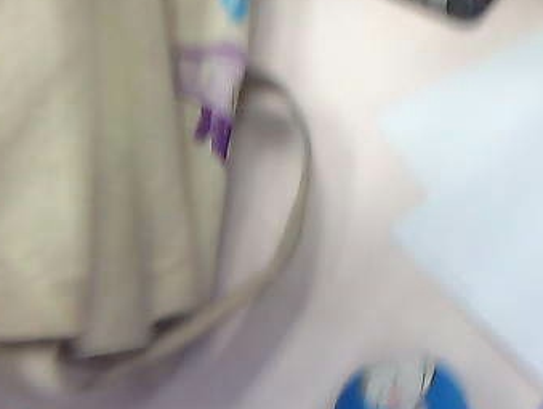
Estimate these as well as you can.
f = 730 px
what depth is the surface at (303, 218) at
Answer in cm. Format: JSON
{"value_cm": 41.1}
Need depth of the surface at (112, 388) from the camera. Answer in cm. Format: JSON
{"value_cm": 39.1}
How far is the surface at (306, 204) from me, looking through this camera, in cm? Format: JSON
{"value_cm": 41.6}
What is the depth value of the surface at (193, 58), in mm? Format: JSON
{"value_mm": 438}
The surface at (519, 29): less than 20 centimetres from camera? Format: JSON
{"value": false}
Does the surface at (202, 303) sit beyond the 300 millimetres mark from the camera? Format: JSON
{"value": true}
